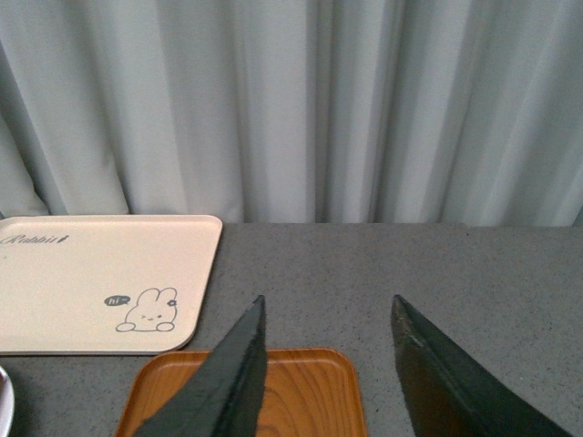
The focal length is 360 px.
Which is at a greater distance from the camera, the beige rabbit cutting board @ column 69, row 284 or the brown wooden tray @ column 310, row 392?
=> beige rabbit cutting board
